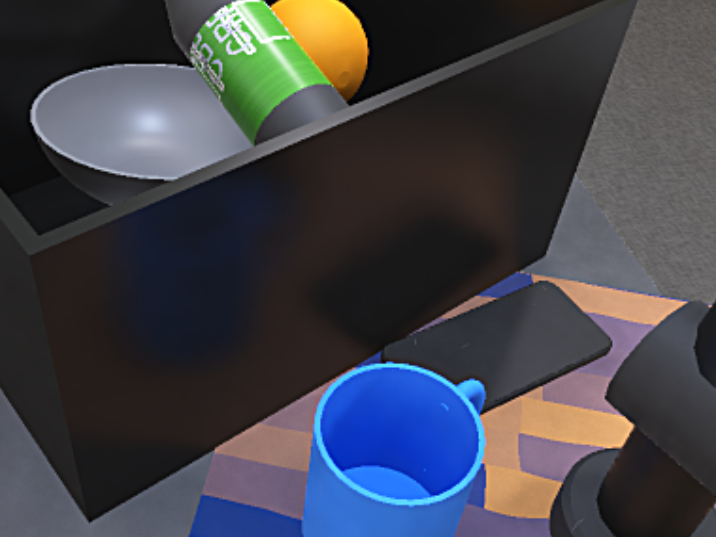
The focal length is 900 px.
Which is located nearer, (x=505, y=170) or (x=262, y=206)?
(x=262, y=206)

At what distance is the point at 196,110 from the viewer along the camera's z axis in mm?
677

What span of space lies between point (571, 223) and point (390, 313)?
0.221 meters

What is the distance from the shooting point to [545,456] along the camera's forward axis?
58.2 centimetres

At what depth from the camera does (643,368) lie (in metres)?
0.436

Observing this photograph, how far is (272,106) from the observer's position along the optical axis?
1.693 feet

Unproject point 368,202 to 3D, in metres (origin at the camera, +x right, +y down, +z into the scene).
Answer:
(0.006, -0.037, 0.503)

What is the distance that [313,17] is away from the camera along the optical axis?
58.5cm

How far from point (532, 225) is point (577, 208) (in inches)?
4.50

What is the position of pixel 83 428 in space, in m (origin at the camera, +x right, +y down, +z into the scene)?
(-0.142, 0.083, 0.453)

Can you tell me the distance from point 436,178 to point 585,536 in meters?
0.219

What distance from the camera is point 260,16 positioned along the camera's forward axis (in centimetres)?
54.1

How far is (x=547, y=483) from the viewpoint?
568mm

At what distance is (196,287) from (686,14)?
2.397 metres

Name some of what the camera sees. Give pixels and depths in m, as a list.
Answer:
- mug (394, 456): 0.547 m
- bowl (132, 129): 0.665 m
- bottle (232, 34): 0.532 m

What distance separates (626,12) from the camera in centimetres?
56.5
